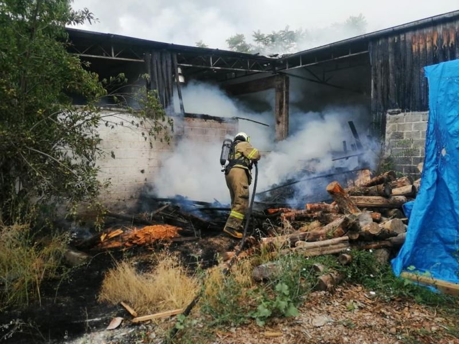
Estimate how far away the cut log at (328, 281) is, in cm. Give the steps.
Opposite edges: (315, 285), (342, 279)
Real size ≈ 31.6 cm
Size in the image = √((342 − 315)² + (285 − 279)²) = 28 px
Focal length ≈ 340 px
Depth = focal length × real size / size in the image = 340 × 31.6 / 28 = 383.7 cm
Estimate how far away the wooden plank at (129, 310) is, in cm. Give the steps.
Opposite edges: (121, 301), (136, 317)
Real size ≈ 24.7 cm
Size in the image = √((136 − 121)² + (317 − 301)²) = 22 px
Depth = focal length × real size / size in the image = 340 × 24.7 / 22 = 381.7 cm
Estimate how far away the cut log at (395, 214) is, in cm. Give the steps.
Opposite edges: (384, 214), (404, 215)
Real size ≈ 33.8 cm
Size in the image = √((404 − 384)² + (215 − 214)²) = 20 px
Depth = focal length × real size / size in the image = 340 × 33.8 / 20 = 574.6 cm
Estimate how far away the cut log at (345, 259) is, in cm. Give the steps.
Opposite edges: (337, 258), (352, 258)
Real size ≈ 18.2 cm
Size in the image = 352 − 337 = 15 px
Depth = focal length × real size / size in the image = 340 × 18.2 / 15 = 412.5 cm
